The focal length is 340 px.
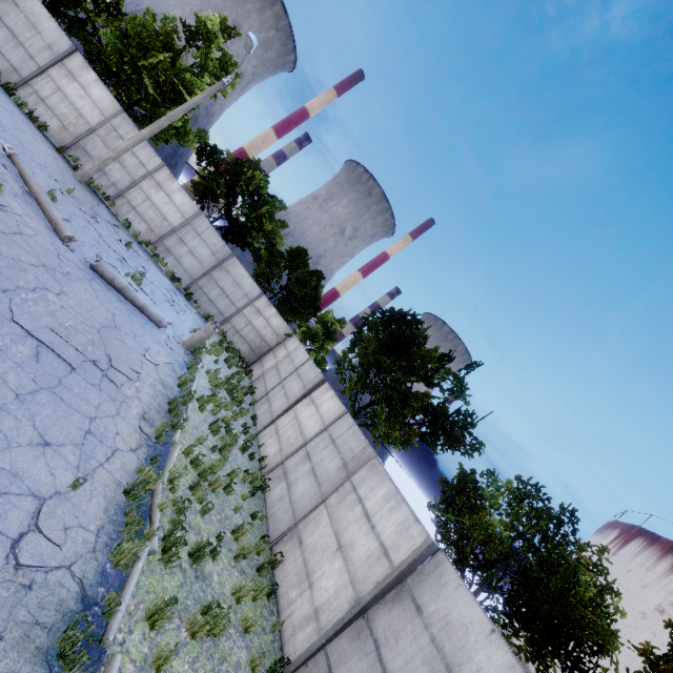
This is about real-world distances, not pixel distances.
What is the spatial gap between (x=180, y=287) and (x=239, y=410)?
9.38m

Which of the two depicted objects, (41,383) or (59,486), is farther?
(41,383)

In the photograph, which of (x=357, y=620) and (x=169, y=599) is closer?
(x=169, y=599)

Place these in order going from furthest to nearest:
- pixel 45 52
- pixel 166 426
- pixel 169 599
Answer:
1. pixel 45 52
2. pixel 166 426
3. pixel 169 599

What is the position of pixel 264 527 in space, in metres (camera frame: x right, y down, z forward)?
(-2.03, 5.37, 9.47)

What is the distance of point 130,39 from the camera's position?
54.4 ft

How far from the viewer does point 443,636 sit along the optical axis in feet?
17.8

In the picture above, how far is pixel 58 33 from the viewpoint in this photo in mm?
15734

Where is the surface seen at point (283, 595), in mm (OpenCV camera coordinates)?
(-1198, 5847, 7590)

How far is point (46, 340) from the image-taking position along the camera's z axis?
662 centimetres

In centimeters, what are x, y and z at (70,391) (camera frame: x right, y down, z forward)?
(-498, 104, 632)

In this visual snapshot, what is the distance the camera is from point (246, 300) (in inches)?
838

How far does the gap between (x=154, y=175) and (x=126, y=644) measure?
20267 mm

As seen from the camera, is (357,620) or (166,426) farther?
(166,426)

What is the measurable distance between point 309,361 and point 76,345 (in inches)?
419

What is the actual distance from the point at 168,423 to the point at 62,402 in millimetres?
2489

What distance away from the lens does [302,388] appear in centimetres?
1512

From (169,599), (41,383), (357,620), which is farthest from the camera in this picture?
(357,620)

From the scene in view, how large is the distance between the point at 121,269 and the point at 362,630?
1389cm

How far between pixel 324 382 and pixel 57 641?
445 inches

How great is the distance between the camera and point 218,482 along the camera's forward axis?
27.4 feet

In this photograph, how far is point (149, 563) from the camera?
17.5 ft

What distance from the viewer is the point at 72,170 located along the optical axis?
53.7 ft
